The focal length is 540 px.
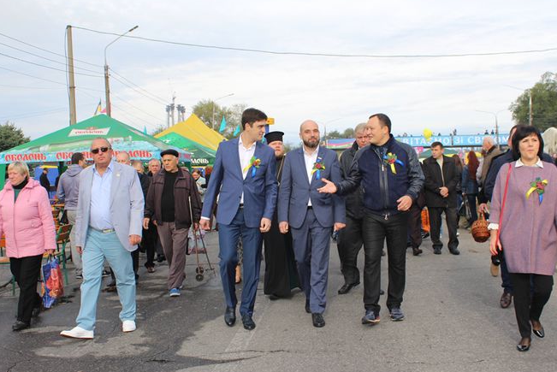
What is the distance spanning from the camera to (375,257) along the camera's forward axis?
5559 mm

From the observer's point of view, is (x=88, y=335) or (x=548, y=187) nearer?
(x=548, y=187)

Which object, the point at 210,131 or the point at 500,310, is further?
the point at 210,131

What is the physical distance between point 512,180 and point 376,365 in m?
1.97

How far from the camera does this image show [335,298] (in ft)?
22.4

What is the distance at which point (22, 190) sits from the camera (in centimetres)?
587

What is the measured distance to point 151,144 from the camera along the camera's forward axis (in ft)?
54.8

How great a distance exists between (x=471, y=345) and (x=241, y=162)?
9.17 feet

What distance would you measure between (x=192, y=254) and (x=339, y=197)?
239 inches

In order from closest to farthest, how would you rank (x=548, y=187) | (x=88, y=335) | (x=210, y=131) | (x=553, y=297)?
(x=548, y=187) → (x=88, y=335) → (x=553, y=297) → (x=210, y=131)

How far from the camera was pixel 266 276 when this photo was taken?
23.1 feet

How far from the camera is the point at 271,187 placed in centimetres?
565

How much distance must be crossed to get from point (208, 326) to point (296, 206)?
1.57 m

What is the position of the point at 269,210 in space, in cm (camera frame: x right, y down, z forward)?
(-10, 26, 556)

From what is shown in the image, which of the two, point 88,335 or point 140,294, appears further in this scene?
point 140,294

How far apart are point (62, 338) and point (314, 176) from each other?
10.0 ft

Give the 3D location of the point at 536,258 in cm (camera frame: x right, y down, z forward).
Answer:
(214, 60, 453)

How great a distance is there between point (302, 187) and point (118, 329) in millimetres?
2472

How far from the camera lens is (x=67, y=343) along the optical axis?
5.27m

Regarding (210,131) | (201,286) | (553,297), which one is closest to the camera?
(553,297)

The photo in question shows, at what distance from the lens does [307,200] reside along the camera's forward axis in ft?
18.9

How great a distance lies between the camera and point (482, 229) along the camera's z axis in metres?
6.35

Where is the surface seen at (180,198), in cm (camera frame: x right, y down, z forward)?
(-136, 18, 752)
